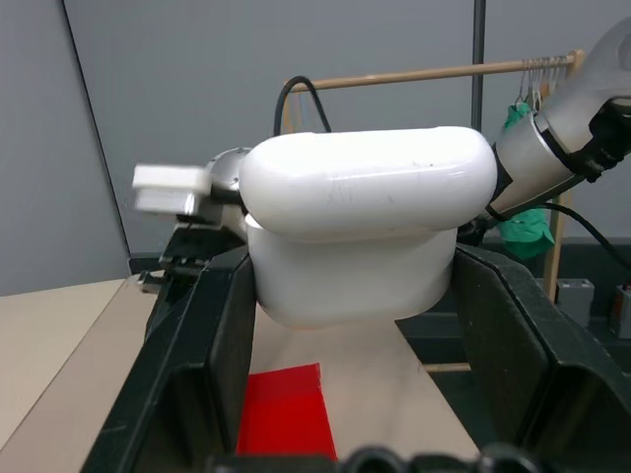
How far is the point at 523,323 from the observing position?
64 mm

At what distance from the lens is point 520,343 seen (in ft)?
0.212

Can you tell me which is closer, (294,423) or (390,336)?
(294,423)

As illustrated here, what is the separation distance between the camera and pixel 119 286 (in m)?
0.650

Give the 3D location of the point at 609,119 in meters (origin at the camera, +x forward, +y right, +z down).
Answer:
(0.256, 0.197, -0.081)

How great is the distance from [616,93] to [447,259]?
0.243 metres

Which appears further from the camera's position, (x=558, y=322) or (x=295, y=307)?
(x=295, y=307)

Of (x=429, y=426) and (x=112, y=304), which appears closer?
(x=429, y=426)

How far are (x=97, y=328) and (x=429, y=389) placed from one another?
1.437 ft

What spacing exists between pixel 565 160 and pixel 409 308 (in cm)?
25.9

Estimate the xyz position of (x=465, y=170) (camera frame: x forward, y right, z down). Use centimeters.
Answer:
(7.4, 2.9, -1.3)

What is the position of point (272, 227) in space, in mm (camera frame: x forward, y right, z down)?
(76, -8, -2)

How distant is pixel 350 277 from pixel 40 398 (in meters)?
0.447

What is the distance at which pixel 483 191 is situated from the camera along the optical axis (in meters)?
0.076

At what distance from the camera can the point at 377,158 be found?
7.4 centimetres

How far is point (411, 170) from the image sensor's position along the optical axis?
2.88 inches

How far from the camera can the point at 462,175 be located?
0.242ft

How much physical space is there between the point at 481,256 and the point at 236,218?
206 millimetres

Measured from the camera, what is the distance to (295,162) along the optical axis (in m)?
0.072

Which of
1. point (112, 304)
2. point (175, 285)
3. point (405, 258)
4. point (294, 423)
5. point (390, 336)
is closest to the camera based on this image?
point (405, 258)

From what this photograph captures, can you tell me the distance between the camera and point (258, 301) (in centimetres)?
9.7

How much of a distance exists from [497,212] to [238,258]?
31.4 centimetres

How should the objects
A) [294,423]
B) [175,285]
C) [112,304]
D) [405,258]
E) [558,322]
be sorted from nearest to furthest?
[558,322] < [405,258] < [175,285] < [294,423] < [112,304]
